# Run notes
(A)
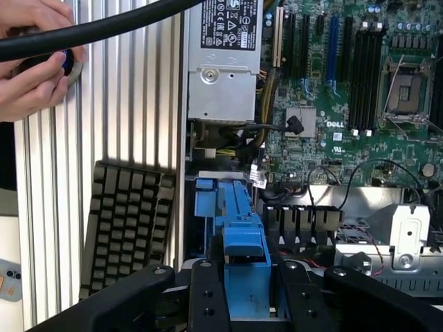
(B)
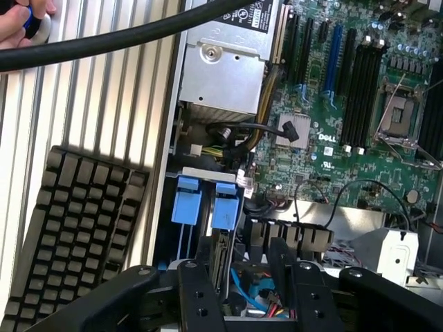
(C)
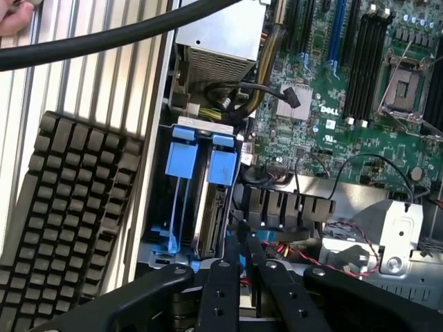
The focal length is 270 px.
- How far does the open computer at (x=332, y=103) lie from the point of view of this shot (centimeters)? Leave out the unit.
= 37.3
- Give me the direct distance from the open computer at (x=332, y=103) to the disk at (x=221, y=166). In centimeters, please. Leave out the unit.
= 23.3
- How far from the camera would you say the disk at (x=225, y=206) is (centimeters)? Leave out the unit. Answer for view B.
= 23.1
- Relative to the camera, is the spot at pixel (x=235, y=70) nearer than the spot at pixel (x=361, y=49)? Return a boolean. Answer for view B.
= true
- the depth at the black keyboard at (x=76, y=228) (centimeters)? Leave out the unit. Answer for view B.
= 34.0
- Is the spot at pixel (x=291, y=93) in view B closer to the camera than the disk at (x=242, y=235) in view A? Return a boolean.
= false
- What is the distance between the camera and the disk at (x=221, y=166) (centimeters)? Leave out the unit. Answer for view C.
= 22.0
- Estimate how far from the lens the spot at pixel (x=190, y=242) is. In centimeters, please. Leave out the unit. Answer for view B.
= 26.1
